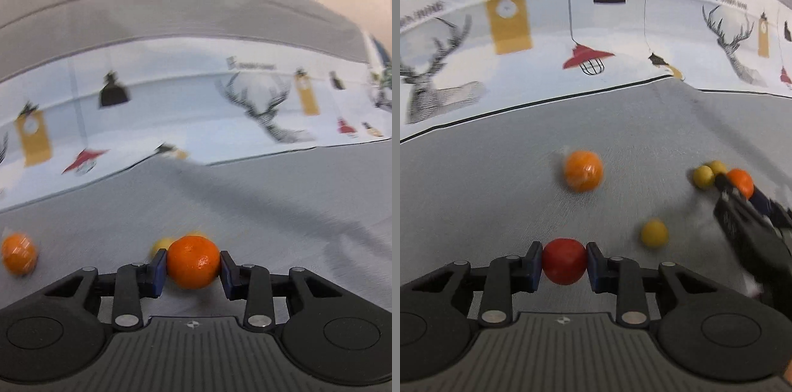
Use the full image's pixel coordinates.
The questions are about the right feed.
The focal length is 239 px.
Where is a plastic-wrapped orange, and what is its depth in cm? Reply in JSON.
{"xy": [584, 170], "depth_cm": 20.7}
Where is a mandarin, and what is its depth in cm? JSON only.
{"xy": [740, 181], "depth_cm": 19.2}
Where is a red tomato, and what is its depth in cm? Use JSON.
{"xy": [563, 260], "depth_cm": 12.6}
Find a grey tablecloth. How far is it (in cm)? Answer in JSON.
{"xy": [461, 200], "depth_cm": 21.9}
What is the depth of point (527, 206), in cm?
21.9
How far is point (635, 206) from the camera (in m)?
0.222
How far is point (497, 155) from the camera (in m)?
0.243
